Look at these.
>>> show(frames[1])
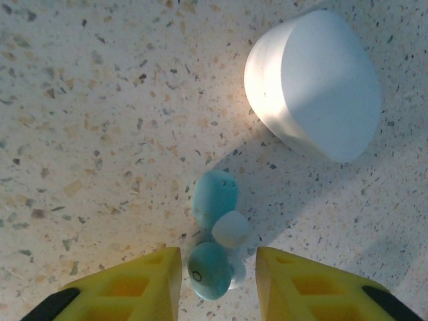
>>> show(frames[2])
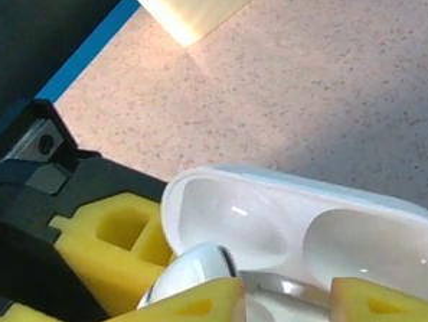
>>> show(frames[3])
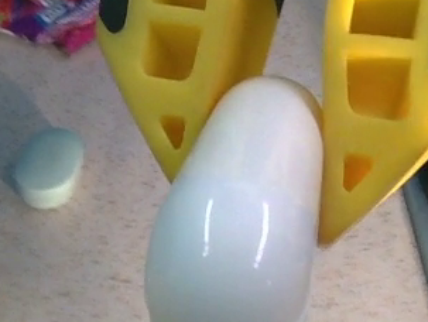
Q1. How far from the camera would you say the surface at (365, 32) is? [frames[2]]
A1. 459mm

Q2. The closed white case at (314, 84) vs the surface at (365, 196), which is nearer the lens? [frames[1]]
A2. the closed white case at (314, 84)

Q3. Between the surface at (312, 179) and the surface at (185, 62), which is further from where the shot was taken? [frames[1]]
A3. the surface at (312, 179)

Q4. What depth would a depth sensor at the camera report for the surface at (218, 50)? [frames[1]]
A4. 93mm

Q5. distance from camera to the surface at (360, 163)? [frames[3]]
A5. 93mm

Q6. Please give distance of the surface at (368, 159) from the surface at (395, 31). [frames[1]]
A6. 71mm

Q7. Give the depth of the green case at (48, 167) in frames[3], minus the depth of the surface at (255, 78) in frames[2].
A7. -134mm

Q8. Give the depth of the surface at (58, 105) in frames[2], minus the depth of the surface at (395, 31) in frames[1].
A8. 527mm

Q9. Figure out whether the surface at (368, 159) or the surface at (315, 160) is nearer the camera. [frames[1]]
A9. the surface at (315, 160)

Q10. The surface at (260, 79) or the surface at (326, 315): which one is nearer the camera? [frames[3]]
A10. the surface at (260, 79)

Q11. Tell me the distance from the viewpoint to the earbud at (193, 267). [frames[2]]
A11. 103mm

